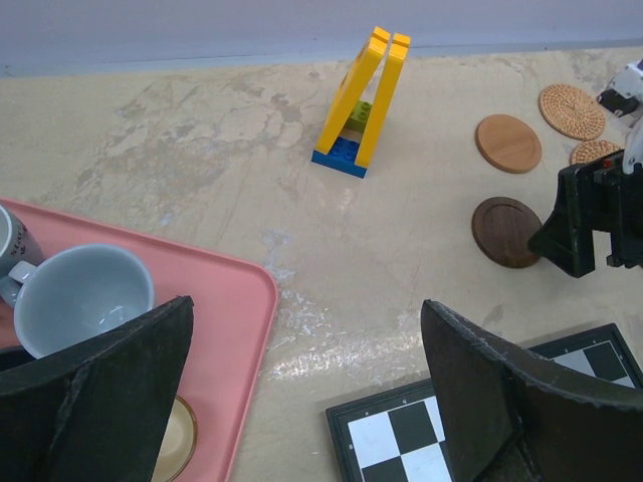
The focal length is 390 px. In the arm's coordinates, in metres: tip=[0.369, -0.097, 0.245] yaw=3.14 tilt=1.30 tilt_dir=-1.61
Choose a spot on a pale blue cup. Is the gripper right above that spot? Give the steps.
Pale blue cup: at (90, 288)
Spot straight below the gripper: (284, 382)
Gap right in the picture ≈ -0.156 m
Gap up in the picture ≈ 0.060 m
Picture right, in the arm's axes = (cos(yaw), sin(yaw)) = (cos(3.14), sin(3.14)) = (-1.000, 0.002)
Picture up, in the arm's axes = (-sin(yaw), cos(yaw)) = (-0.002, -1.000)
Move = gap right · picture right + gap up · picture up = -0.156 · (-1.000, 0.002) + 0.060 · (-0.002, -1.000) = (0.156, -0.060) m
New position = tip + move = (0.369, -0.097) + (0.156, -0.060) = (0.525, -0.157) m
Length of the move = √(0.156² + (-0.060)²) = 0.167 m
Lined up (within 0.02 m)? 0.167 ≥ 0.02, so no
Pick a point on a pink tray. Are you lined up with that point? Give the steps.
Pink tray: at (233, 291)
Spot straight below the gripper: (284, 382)
Gap right in the picture ≈ -0.053 m
Gap up in the picture ≈ 0.082 m
Picture right, in the arm's axes = (cos(yaw), sin(yaw)) = (cos(3.14), sin(3.14)) = (-1.000, 0.002)
Picture up, in the arm's axes = (-sin(yaw), cos(yaw)) = (-0.002, -1.000)
Move = gap right · picture right + gap up · picture up = -0.053 · (-1.000, 0.002) + 0.082 · (-0.002, -1.000) = (0.053, -0.082) m
New position = tip + move = (0.369, -0.097) + (0.053, -0.082) = (0.422, -0.179) m
Length of the move = √(0.053² + (-0.082)²) = 0.098 m
Lined up (within 0.02 m)? 0.098 ≥ 0.02, so no
